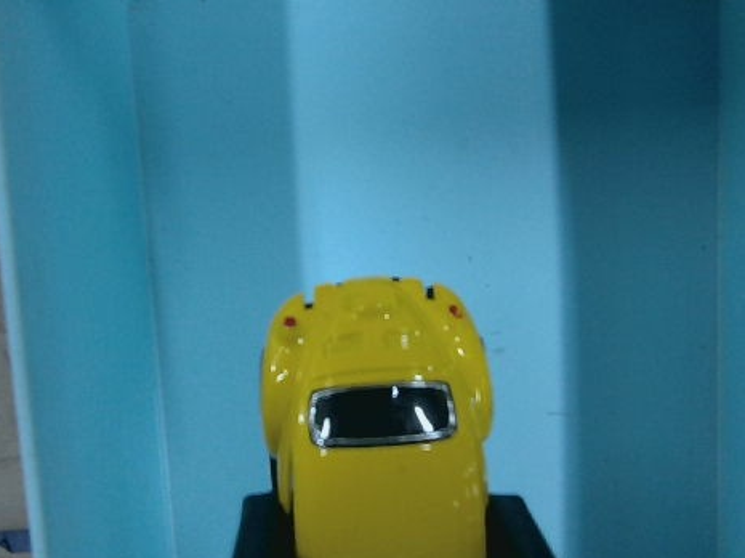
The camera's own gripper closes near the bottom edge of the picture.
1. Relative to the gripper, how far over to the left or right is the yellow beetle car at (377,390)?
0.3 cm to the left
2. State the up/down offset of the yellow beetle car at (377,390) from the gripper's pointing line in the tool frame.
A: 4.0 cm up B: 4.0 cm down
A
